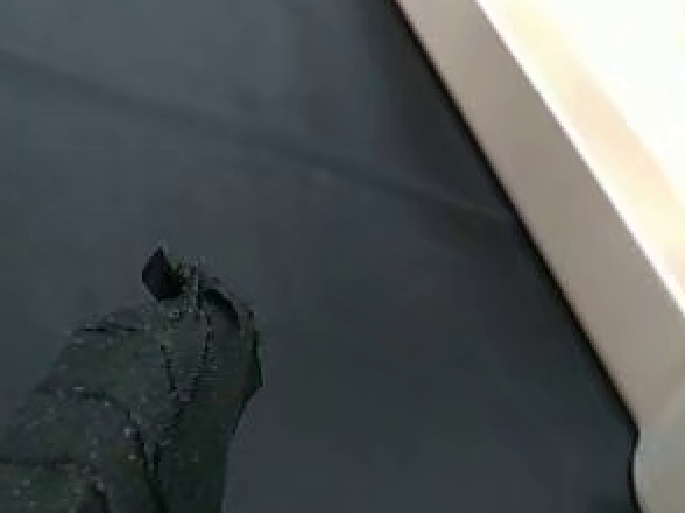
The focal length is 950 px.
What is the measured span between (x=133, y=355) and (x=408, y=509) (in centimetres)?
12.7

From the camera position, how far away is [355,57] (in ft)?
1.141

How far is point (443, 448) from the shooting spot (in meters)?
0.214

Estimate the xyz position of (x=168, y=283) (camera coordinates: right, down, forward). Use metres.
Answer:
(-0.017, 0.003, 0.102)

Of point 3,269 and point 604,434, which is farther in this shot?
point 604,434

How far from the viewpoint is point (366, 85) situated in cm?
33.4

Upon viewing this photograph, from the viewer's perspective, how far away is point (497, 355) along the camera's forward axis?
0.250 metres

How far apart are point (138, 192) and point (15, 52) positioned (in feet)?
0.174

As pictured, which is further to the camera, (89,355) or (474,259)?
(474,259)

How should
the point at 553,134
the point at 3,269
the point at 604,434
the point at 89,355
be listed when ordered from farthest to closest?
the point at 553,134 > the point at 604,434 > the point at 3,269 > the point at 89,355

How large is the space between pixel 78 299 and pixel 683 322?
155mm

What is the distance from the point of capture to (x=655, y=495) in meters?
0.225

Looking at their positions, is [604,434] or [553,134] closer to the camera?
[604,434]

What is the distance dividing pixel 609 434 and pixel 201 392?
0.604 ft

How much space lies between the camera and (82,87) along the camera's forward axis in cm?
25.3

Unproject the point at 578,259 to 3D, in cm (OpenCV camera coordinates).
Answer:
(7.3, 0.1, 28.8)

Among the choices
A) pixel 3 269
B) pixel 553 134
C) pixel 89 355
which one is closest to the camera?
pixel 89 355

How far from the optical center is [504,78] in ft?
1.120

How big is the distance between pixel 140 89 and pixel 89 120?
0.082 feet

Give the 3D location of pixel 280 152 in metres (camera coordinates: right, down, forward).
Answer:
(-0.017, -0.030, 0.275)

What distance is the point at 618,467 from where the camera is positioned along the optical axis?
236mm

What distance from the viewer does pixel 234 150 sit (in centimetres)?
26.5

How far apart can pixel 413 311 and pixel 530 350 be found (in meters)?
0.036
